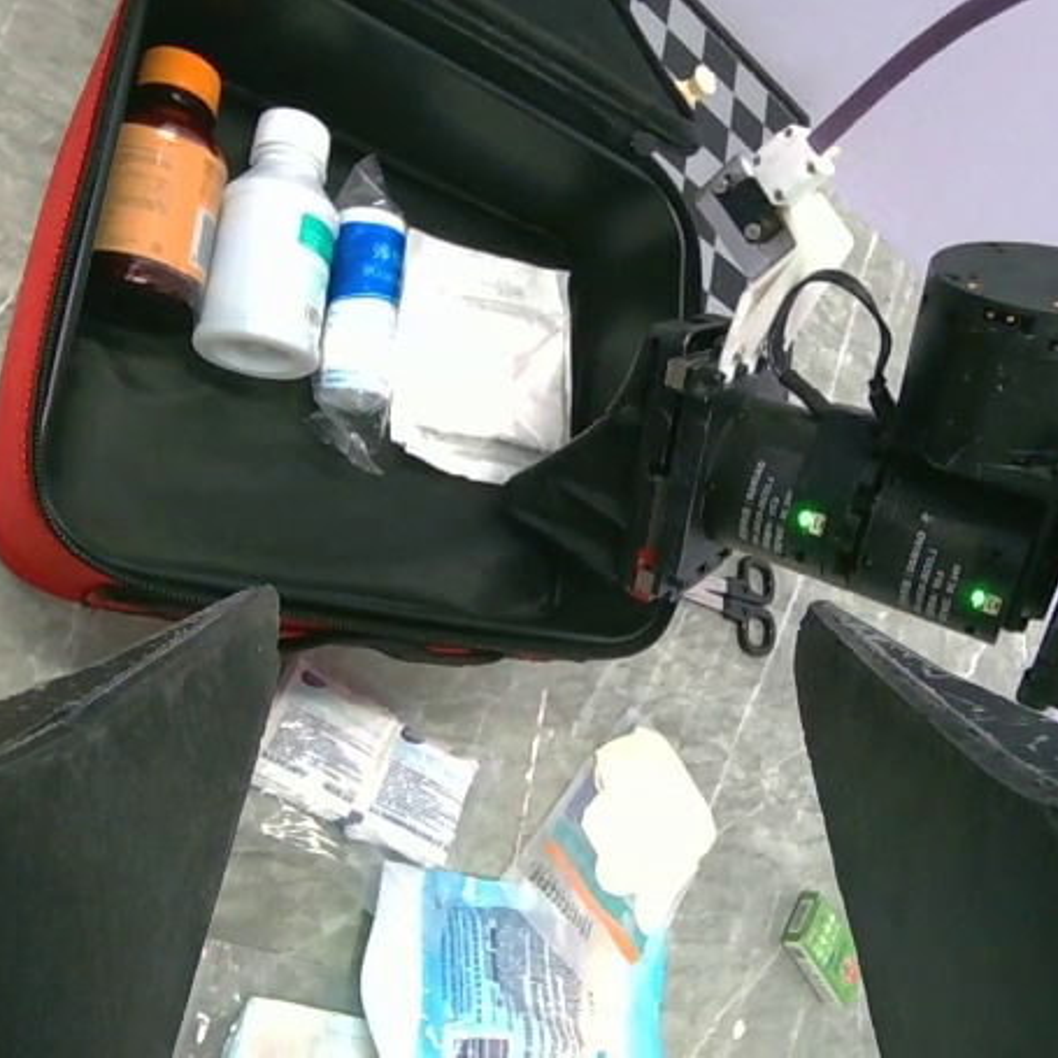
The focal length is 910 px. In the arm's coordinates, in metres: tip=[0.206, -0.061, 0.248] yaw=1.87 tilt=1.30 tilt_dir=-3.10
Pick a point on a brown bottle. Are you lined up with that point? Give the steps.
Brown bottle: at (159, 219)
Spot straight below the gripper: (94, 707)
Gap right in the picture ≈ -0.022 m (measured in the arm's xy plane; from this camera angle, the point appears right of the landing spot)
Gap up in the picture ≈ 0.160 m
Picture right, in the arm's axes = (cos(yaw), sin(yaw)) = (cos(1.87), sin(1.87)) = (-0.295, 0.956)
Picture up, in the arm's axes = (-sin(yaw), cos(yaw)) = (-0.956, -0.295)
Move = gap right · picture right + gap up · picture up = -0.022 · (-0.295, 0.956) + 0.160 · (-0.956, -0.295) = (-0.146, -0.068) m
Goal = tip + move = (0.206, -0.061) + (-0.146, -0.068) = (0.060, -0.129) m
Length of the move = √((-0.146)² + (-0.068)²) = 0.161 m
Lined up (within 0.02 m)? 0.161 ≥ 0.02, so no
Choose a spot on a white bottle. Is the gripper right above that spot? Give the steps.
White bottle: at (277, 226)
Spot straight below the gripper: (94, 707)
Gap right in the picture ≈ 0.019 m
Gap up in the picture ≈ 0.174 m
Picture right, in the arm's axes = (cos(yaw), sin(yaw)) = (cos(1.87), sin(1.87)) = (-0.295, 0.956)
Picture up, in the arm's axes = (-sin(yaw), cos(yaw)) = (-0.956, -0.295)
Move = gap right · picture right + gap up · picture up = 0.019 · (-0.295, 0.956) + 0.174 · (-0.956, -0.295) = (-0.172, -0.033) m
Goal = tip + move = (0.206, -0.061) + (-0.172, -0.033) = (0.034, -0.094) m
Length of the move = √((-0.172)² + (-0.033)²) = 0.175 m
Lined up (within 0.02 m)? 0.175 ≥ 0.02, so no
